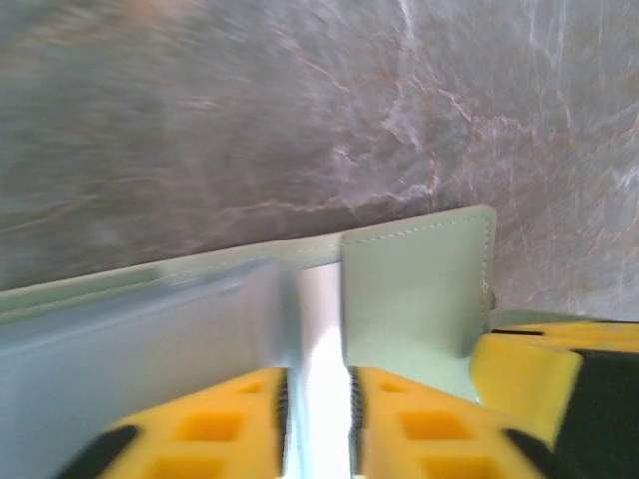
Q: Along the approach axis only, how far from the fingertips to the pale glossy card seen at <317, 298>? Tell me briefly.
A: It's 0.018 m.
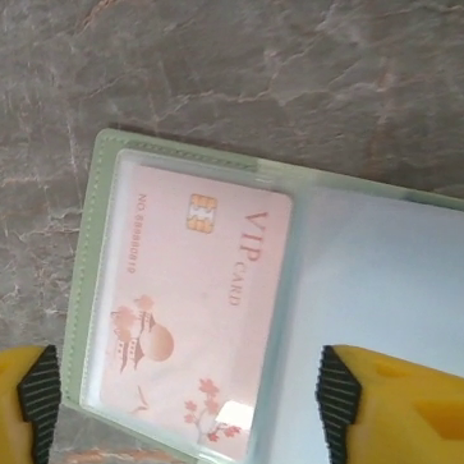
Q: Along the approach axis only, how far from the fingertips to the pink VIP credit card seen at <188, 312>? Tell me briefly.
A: It's 0.058 m.
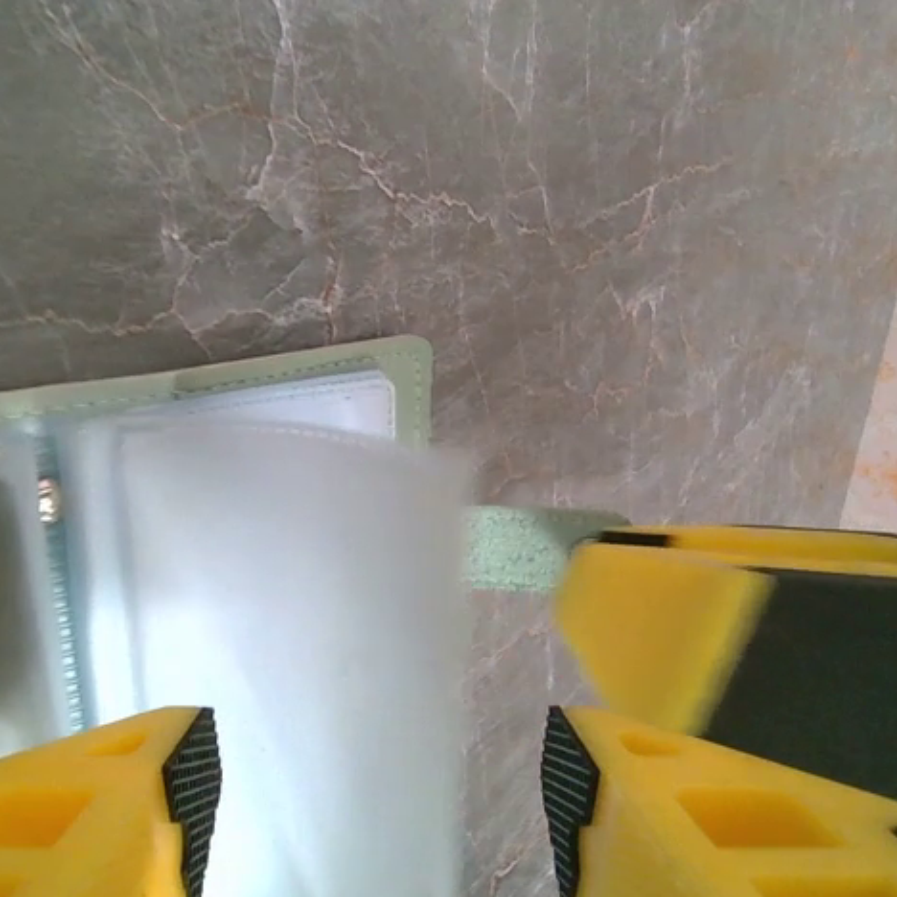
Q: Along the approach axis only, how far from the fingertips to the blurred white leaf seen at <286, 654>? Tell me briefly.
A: It's 0.047 m.
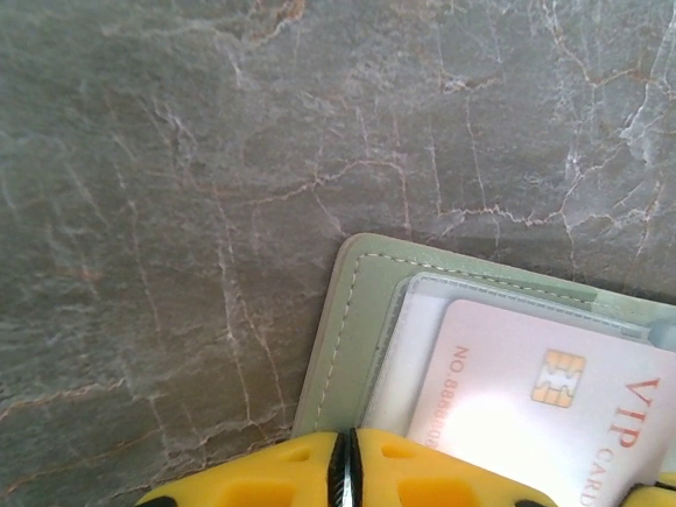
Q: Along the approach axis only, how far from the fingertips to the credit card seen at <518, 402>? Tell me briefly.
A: It's 0.005 m.
